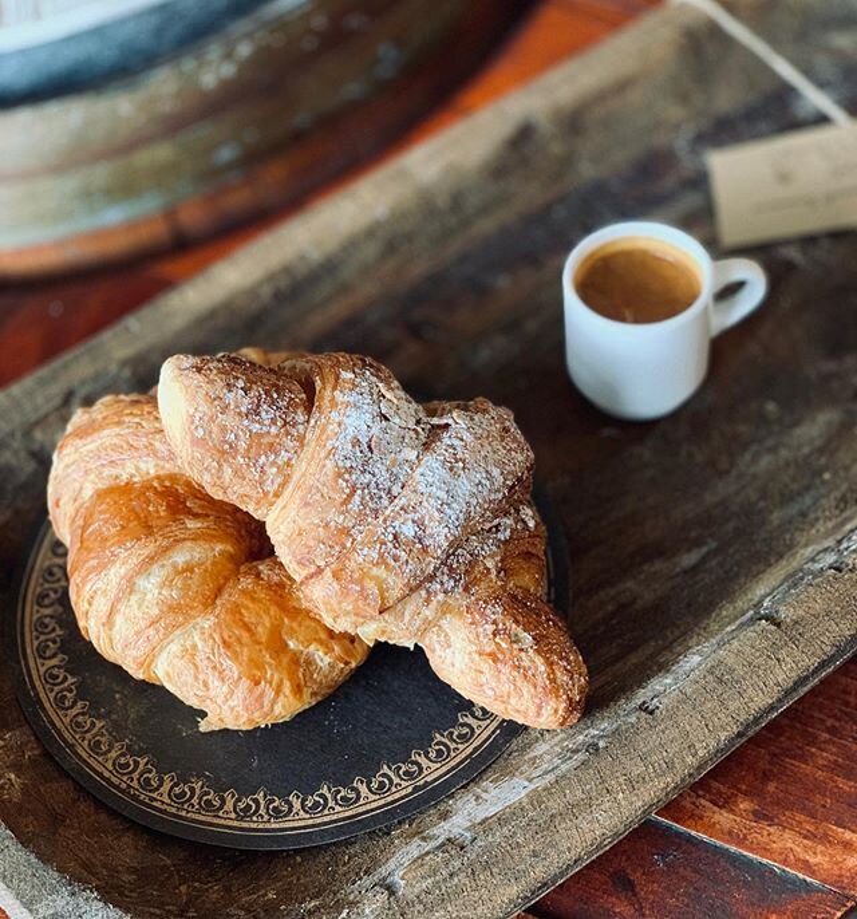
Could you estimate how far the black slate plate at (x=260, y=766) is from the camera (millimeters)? Close to 608 millimeters.
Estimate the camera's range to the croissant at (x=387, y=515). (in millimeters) Maybe 570 millimeters.
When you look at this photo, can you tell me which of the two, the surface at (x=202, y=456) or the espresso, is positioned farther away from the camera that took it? The espresso is further.
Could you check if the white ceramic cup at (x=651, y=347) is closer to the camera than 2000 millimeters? yes
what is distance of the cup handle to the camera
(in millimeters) It's 689 millimeters away.
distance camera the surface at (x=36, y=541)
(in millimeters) It's 668 millimeters away.
